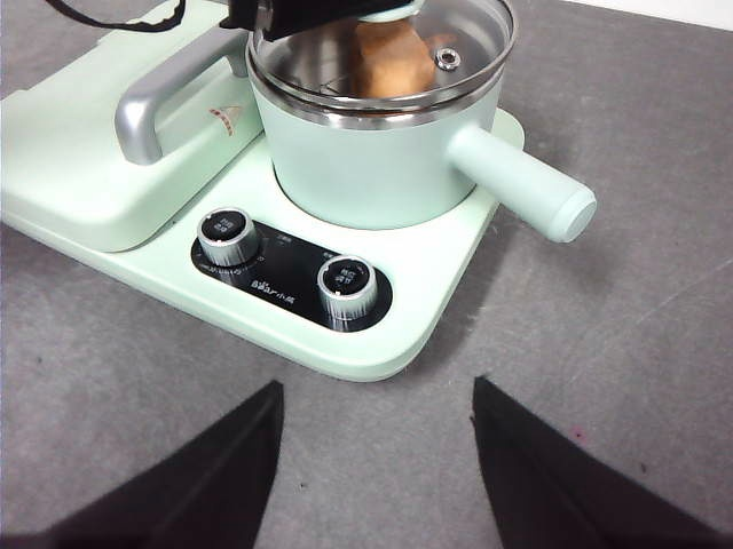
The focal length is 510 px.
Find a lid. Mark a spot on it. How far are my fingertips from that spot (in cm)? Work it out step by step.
Where the fingertips would meet: at (379, 396), depth ≈ 12.3 cm
Lid: at (428, 57), depth ≈ 31.9 cm
Forward = object depth - fingertip depth = 31.9 - 12.3 = 19.6 cm
Right of the fingertips ≈ 3.2 cm
Down from the fingertips ≈ -16.2 cm
Straight-line distance = √(forward² + right² + down²) = √(19.6² + 3.2² + (-16.2)²) = 25.6 cm
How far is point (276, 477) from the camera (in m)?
0.29
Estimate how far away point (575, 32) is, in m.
0.58
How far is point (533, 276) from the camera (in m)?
0.38
